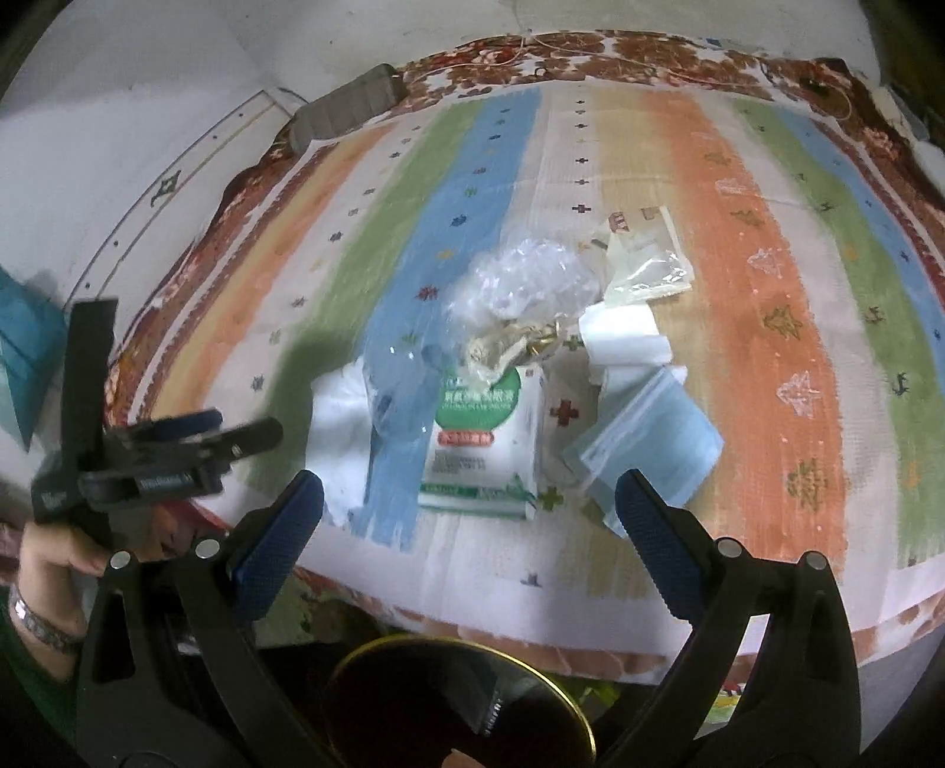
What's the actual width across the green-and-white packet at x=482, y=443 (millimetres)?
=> 70 mm
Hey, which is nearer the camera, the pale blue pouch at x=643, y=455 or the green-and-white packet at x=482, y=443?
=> the pale blue pouch
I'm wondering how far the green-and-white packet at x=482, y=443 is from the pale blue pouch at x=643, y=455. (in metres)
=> 0.099 m
